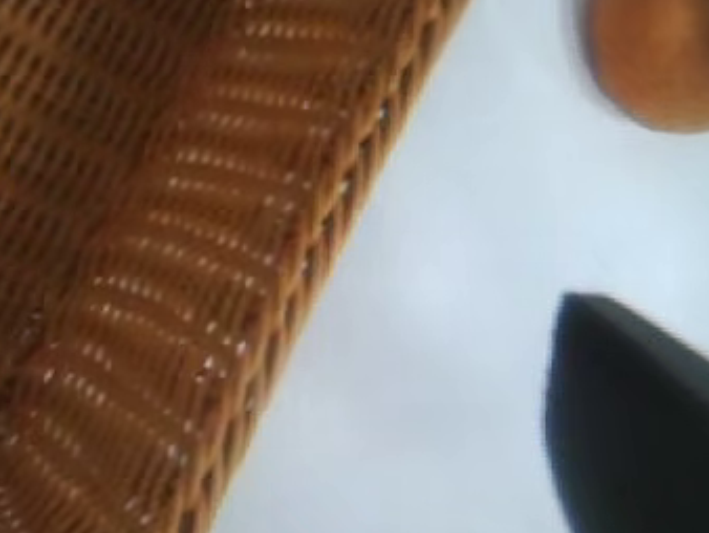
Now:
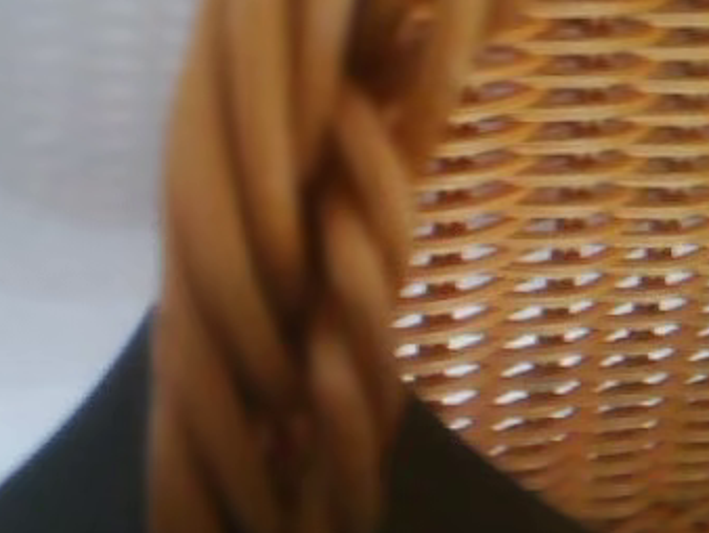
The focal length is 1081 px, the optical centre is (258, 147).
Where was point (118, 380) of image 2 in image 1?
on the gripper
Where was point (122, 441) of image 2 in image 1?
on the gripper
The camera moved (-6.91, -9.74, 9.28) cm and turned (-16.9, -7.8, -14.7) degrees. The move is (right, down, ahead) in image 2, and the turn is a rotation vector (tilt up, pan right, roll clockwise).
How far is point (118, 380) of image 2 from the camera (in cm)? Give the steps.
In image 1: it moves with the camera, so can't triangulate
Depth by eye: about 9.8 cm
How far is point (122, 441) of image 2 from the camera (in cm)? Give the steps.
In image 1: it moves with the camera, so can't triangulate
Depth by eye: about 8.6 cm
